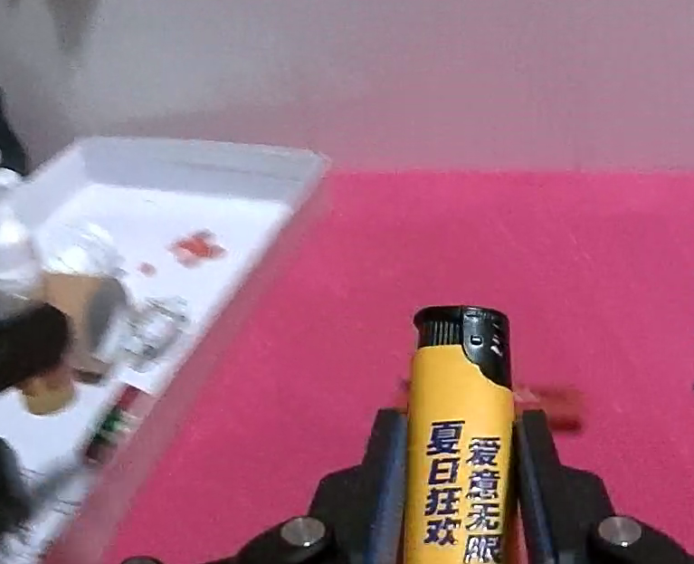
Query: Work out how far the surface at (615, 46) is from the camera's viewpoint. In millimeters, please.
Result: About 305 mm.
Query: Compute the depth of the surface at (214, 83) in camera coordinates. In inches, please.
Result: About 15.5 in.
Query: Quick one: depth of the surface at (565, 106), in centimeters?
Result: About 34.0 cm.
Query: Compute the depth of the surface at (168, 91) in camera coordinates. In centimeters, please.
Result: About 40.7 cm.
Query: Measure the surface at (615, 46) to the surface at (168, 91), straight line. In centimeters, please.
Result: About 33.0 cm.
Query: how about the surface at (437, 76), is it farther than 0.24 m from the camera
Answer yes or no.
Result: Yes.
